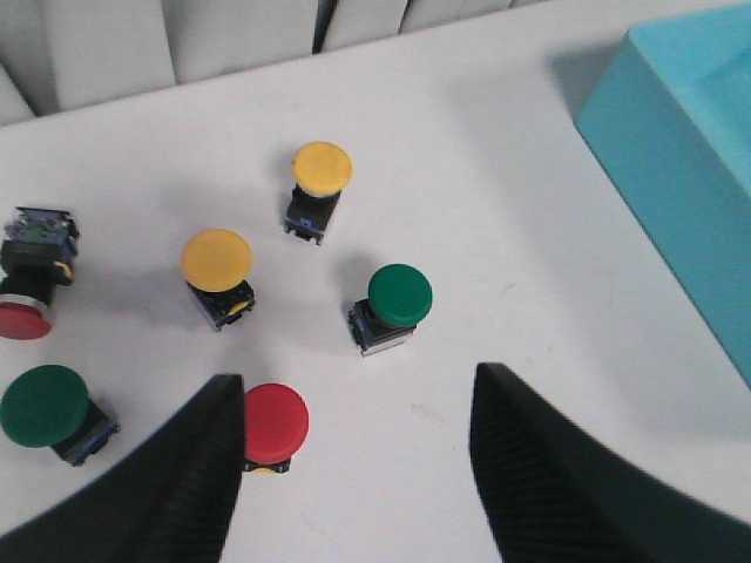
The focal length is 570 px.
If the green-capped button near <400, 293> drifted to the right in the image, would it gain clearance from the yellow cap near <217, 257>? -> yes
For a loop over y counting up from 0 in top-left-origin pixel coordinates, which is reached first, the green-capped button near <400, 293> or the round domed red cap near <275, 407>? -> the green-capped button
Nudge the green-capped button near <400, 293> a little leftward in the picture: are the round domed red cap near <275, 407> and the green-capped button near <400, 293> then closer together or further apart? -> closer together
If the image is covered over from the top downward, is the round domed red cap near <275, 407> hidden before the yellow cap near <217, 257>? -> no
